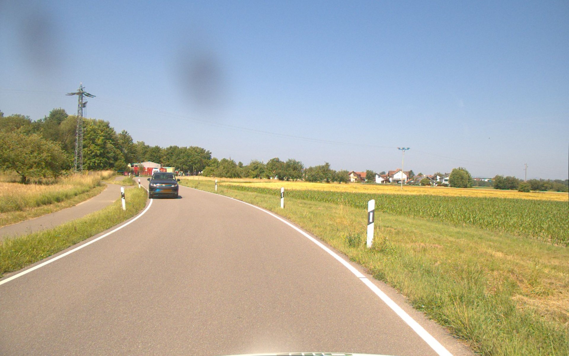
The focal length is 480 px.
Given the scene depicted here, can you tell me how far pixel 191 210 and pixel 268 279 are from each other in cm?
1542

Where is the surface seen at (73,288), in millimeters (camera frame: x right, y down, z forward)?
(-2965, 1489, 6594)

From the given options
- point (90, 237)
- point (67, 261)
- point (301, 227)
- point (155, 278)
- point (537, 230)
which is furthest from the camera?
point (537, 230)

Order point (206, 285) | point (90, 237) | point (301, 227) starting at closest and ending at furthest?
point (206, 285) < point (90, 237) < point (301, 227)

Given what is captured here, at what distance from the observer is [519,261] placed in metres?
11.9

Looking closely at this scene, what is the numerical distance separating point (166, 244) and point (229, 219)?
21.1 ft

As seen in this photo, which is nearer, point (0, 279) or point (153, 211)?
point (0, 279)

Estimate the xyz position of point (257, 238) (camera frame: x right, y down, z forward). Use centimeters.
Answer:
(-81, 152, 1208)

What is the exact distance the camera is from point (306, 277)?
7.20m

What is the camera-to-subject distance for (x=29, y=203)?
73.3ft

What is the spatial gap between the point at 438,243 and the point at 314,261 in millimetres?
7403

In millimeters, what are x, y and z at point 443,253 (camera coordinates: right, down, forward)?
(3768, 1821, 11696)

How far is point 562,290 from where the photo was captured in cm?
889

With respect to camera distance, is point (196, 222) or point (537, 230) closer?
point (196, 222)

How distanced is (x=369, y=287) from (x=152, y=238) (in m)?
6.91

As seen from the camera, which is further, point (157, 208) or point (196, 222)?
point (157, 208)

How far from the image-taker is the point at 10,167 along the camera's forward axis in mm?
44994

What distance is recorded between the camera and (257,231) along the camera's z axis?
533 inches

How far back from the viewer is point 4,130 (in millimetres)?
48594

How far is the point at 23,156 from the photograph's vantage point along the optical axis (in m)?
44.9

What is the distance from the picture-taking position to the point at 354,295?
614 centimetres

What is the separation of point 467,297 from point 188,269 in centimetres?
440

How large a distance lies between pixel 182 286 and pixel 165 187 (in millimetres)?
26930
